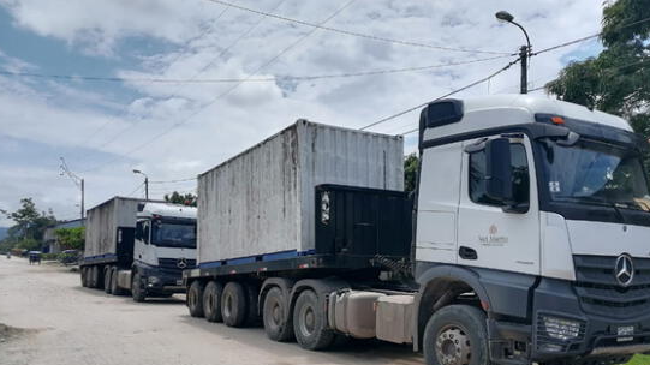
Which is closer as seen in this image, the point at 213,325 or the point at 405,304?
the point at 405,304

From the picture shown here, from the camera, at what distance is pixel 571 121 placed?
6.99 metres

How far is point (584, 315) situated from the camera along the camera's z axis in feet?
20.6

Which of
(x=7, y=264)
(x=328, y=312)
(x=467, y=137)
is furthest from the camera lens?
(x=7, y=264)

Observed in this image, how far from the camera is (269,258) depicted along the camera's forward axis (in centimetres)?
1194

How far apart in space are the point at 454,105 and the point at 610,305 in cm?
291

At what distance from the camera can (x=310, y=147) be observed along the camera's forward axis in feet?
36.4

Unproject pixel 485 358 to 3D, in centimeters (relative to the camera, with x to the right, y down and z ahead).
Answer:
(173, 189, 679)

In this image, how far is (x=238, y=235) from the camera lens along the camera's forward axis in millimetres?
13682

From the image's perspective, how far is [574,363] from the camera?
23.7 ft

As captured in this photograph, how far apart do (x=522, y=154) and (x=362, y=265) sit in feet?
14.6

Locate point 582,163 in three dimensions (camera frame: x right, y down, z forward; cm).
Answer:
(277, -20, 685)

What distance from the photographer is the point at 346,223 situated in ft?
35.2

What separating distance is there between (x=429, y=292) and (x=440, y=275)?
1.40ft

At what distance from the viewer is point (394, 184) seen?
12099 millimetres

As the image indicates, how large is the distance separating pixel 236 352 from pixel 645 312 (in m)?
6.26

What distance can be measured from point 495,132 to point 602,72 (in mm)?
11639

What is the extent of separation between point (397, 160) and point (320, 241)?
2591mm

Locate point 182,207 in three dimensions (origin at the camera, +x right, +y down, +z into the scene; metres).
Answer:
(-5.00, 0.86, 22.38)

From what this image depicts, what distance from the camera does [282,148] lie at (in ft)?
38.3

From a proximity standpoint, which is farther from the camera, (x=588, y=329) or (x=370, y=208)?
(x=370, y=208)

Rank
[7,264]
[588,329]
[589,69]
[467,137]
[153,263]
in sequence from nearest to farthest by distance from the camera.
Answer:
1. [588,329]
2. [467,137]
3. [589,69]
4. [153,263]
5. [7,264]

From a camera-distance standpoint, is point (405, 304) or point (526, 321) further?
point (405, 304)
